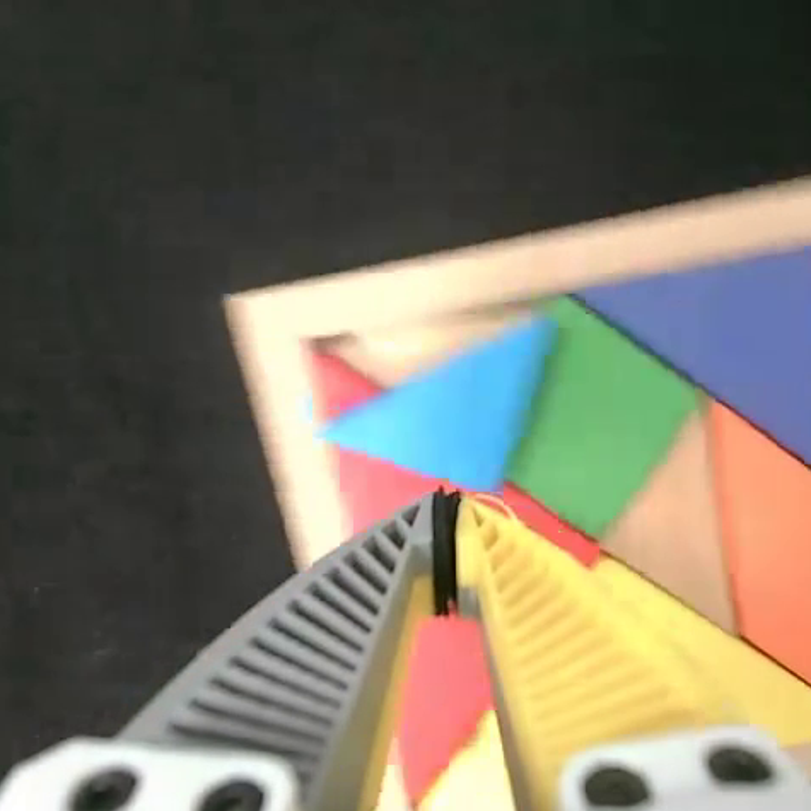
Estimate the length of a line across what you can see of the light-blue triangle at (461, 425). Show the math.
Real size ≈ 2.7 cm
Edge pixels: (433, 368), (493, 488)
Size in pixels = √((493 − 433)² + (488 − 368)²) = 134 px
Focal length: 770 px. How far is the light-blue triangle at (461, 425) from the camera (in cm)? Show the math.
Depth = focal length × real size / size in pixels = 770 × 2.7 / 134 = 15.5 cm
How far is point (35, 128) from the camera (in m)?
0.14
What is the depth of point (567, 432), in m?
0.15
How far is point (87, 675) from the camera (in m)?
0.16
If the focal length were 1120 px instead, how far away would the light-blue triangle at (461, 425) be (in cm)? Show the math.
Depth = focal length × real size / size in pixels = 1120 × 2.7 / 134 = 22.6 cm
